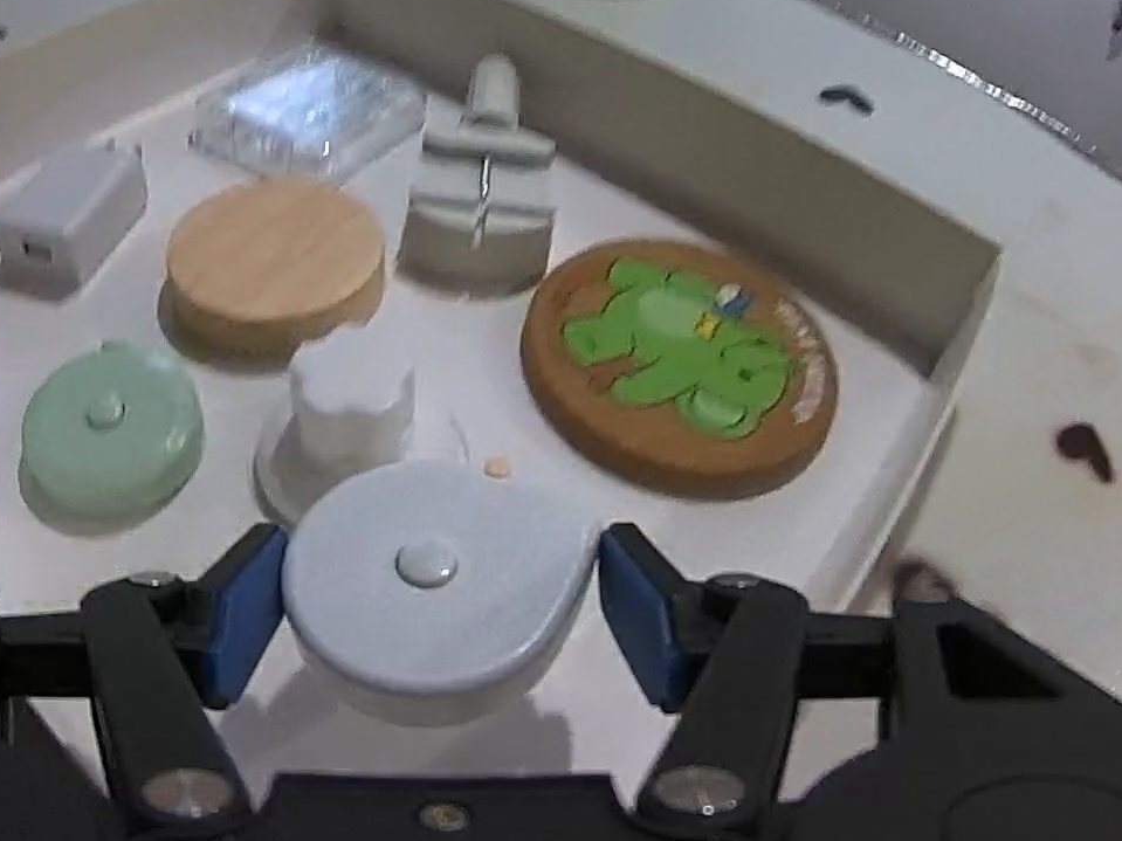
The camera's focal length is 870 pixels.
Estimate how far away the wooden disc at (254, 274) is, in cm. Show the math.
Real size ≈ 7.3 cm
Edges: (166, 319), (374, 215)
Apparent size = sqrt((374 - 166)^2 + (319 - 215)^2) = 233 px
Distance from the camera = focal length * real size / apparent size = 870 * 7.3 / 233 = 27.3 cm
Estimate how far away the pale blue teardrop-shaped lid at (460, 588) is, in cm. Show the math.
Real size ≈ 4.4 cm
Edges: (288, 540), (570, 619)
Apparent size = sqrt((570 - 288)^2 + (619 - 540)^2) = 293 px
Distance from the camera = focal length * real size / apparent size = 870 * 4.4 / 293 = 13.1 cm
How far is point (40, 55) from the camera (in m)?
0.301
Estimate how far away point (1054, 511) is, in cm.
22.9
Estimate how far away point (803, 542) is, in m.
0.216
